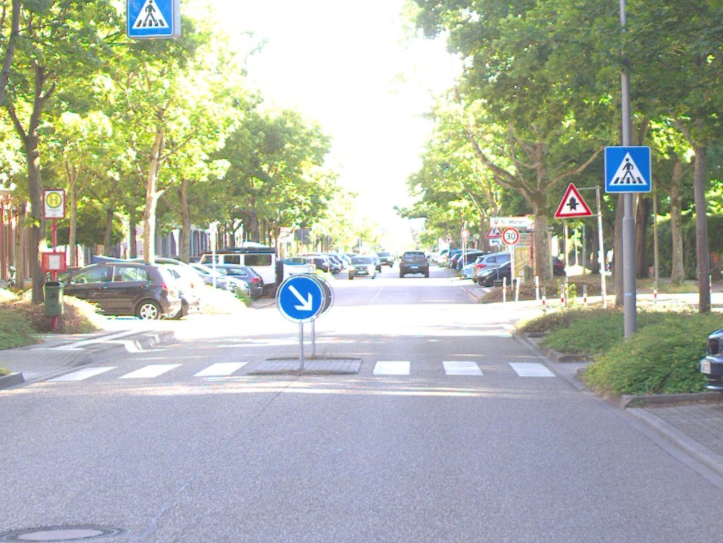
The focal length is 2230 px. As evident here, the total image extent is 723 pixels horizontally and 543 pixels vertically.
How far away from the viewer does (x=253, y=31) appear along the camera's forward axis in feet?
213

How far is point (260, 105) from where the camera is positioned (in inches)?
2918

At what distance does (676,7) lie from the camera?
90.9 feet

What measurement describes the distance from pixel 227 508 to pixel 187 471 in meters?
2.24

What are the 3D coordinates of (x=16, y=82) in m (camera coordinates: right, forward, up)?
(-6.87, 44.51, 3.74)

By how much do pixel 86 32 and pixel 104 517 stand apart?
2854cm

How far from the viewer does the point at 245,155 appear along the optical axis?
77.5 meters

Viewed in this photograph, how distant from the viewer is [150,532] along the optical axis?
40.7ft

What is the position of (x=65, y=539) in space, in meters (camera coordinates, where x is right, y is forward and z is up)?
(-1.62, 12.20, -1.45)

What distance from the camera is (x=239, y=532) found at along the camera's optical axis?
12.4 metres

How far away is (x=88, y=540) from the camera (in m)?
12.2

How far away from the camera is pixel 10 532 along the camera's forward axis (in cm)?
1260

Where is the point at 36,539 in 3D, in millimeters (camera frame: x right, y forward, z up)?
(-1807, 12412, -1479)

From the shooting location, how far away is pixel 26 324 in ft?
130
